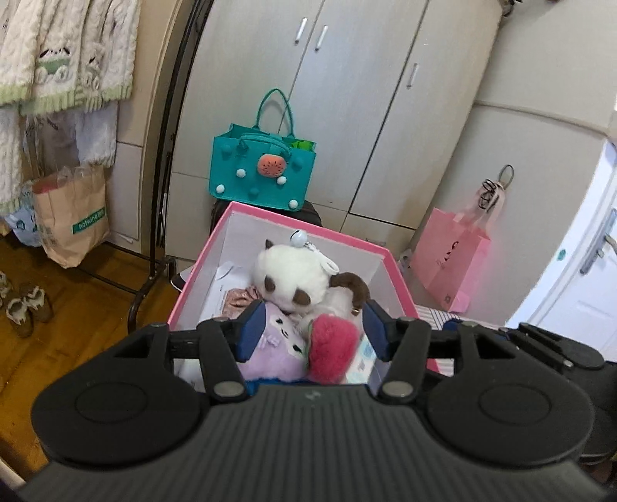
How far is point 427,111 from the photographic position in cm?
96.4

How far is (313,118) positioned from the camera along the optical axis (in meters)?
0.93

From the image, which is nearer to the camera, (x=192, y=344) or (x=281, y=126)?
(x=192, y=344)

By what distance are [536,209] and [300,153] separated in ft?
2.34

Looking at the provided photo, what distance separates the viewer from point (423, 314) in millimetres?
457

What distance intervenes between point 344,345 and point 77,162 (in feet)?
4.06

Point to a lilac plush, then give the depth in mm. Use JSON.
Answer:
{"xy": [273, 347], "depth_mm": 230}

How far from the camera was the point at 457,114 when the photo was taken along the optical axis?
97.7cm

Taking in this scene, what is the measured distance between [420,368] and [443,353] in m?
0.03

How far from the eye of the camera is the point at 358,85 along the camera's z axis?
89.0 cm

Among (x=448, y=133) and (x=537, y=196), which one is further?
(x=448, y=133)

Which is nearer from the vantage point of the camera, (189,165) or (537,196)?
(537,196)

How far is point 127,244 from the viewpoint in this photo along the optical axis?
3.872 ft

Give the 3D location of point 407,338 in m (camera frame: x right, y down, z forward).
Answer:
(0.032, 0.033, 0.089)

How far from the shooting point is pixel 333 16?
0.75 metres

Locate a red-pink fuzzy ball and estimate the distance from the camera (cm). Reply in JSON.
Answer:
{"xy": [333, 347], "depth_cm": 23.2}

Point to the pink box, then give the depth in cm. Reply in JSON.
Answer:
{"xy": [397, 270], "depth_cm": 32.0}

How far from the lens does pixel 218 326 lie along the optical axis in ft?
0.33

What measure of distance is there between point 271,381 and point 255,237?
17.6 cm

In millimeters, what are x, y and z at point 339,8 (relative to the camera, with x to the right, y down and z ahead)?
(94, -772, 732)
